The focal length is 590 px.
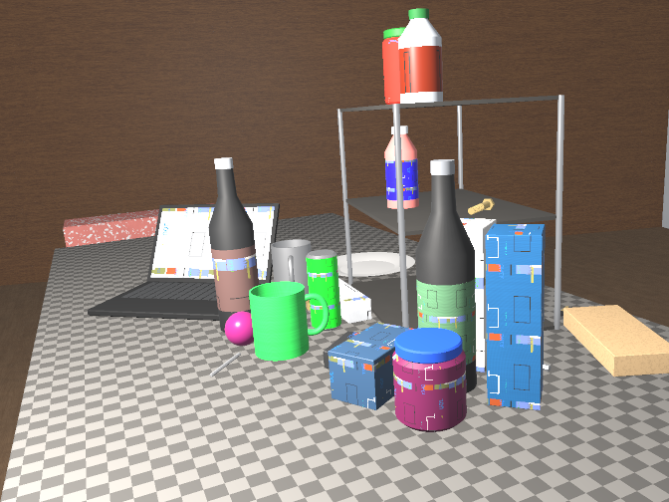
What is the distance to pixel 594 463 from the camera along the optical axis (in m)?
0.59

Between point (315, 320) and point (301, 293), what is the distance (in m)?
0.12

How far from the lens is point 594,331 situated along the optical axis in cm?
85.5

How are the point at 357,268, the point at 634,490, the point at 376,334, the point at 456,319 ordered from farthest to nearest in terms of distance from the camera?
1. the point at 357,268
2. the point at 376,334
3. the point at 456,319
4. the point at 634,490

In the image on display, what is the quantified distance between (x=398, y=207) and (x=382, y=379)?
253 mm

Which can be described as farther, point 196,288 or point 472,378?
point 196,288

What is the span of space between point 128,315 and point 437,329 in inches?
27.56

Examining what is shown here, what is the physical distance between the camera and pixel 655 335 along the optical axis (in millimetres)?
823

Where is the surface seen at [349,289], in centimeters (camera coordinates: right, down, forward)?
(3.0, 7.3, 112.5)

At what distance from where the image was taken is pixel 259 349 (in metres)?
0.93

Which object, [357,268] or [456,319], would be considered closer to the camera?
[456,319]

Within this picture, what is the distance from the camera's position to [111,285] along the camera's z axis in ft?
4.70

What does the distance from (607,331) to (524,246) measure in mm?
289

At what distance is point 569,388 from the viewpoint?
2.471 feet

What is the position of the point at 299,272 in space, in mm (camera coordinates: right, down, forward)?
(-72, 44, 1220)

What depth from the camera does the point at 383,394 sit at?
2.466ft

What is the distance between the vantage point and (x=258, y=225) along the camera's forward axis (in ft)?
4.43
